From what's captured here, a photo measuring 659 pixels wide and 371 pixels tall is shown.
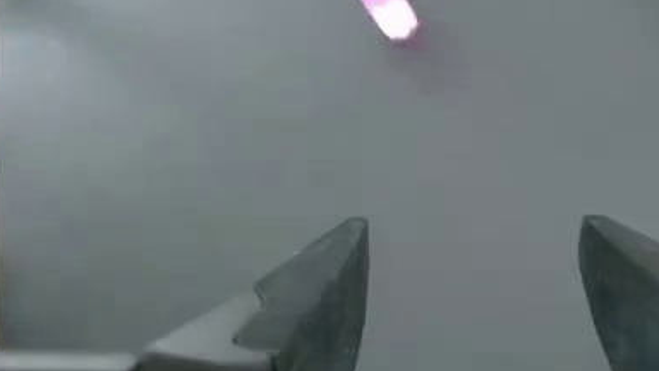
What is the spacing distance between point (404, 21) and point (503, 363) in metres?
0.190

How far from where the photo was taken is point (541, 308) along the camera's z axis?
0.237m

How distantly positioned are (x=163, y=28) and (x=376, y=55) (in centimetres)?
18.9

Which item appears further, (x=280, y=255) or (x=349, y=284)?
(x=280, y=255)

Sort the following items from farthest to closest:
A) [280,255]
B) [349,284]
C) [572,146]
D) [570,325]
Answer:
[280,255] > [572,146] > [570,325] > [349,284]

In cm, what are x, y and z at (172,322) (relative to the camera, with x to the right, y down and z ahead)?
(-8.5, 7.5, 33.3)

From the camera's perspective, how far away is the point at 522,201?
0.256m

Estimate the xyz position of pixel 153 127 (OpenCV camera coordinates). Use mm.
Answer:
(-117, -40, 398)

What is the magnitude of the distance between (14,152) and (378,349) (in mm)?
343

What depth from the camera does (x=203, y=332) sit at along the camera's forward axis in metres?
0.066

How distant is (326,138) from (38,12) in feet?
1.141

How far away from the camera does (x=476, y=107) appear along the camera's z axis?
0.284m

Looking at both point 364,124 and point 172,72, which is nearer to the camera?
point 364,124

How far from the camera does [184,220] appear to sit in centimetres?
35.5

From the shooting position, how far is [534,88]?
271 mm

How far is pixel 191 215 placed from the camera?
35.4cm

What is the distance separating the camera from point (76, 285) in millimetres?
379

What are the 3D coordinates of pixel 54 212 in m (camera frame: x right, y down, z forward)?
(-0.186, 0.017, 0.416)

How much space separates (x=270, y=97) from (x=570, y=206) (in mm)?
197

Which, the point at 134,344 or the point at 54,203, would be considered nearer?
the point at 134,344

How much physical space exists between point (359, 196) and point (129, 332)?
157 millimetres

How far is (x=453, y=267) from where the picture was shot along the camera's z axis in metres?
0.263

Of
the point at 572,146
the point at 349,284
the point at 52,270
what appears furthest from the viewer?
the point at 52,270
